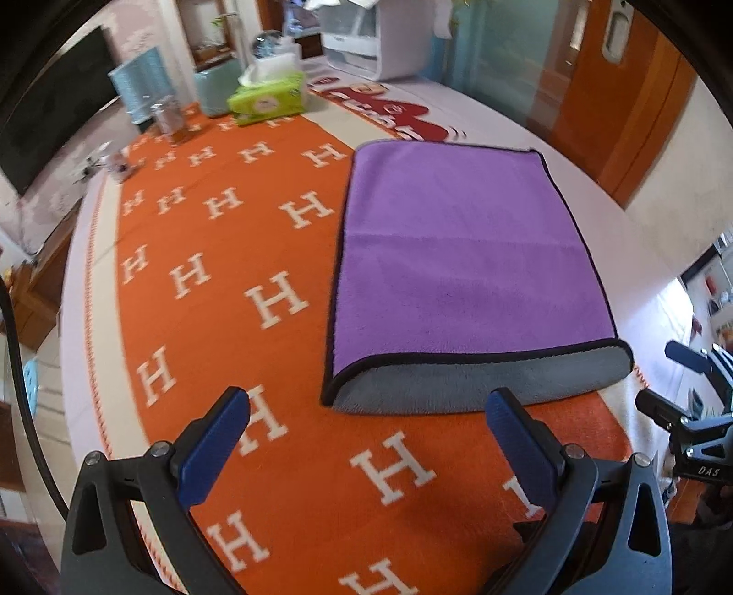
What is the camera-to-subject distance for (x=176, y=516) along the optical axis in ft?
0.13

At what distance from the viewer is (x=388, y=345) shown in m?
0.22

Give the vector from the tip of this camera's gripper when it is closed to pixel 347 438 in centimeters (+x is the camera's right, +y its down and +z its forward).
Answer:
(-1.3, 6.0, 6.2)

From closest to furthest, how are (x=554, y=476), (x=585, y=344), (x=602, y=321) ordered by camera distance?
1. (x=554, y=476)
2. (x=585, y=344)
3. (x=602, y=321)

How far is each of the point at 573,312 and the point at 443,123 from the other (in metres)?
0.35

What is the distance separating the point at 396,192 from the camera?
0.29 meters

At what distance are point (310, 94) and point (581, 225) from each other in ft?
1.77

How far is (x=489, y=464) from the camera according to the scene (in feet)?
0.58

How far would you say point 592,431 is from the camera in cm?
17.5

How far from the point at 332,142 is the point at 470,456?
0.41 m

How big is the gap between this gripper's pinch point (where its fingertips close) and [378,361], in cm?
6.0

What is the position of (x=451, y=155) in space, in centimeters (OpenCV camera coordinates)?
(11.3, -20.2, 31.7)

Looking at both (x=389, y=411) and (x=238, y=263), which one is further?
(x=238, y=263)

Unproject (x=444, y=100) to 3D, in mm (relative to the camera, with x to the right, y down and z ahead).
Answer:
(152, -402, 417)

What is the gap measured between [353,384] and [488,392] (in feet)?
0.33

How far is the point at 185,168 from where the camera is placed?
14.15 inches

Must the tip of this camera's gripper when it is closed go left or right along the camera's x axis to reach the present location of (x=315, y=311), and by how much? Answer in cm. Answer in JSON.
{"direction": "left", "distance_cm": 4.2}

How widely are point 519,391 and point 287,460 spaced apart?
18.5 centimetres

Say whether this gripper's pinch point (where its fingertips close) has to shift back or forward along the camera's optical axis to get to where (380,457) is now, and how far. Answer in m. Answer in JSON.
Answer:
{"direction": "forward", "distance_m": 0.055}

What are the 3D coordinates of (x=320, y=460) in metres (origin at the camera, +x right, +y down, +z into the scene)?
(-0.033, 0.111, 0.186)

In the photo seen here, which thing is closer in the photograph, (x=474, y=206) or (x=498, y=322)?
(x=498, y=322)

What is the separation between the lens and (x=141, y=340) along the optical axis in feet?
0.76

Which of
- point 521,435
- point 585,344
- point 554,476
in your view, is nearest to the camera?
point 554,476

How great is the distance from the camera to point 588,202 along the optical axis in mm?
296

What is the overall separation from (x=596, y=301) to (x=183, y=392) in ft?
1.37

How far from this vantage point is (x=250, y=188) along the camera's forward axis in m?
0.31

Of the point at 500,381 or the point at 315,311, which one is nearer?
the point at 500,381
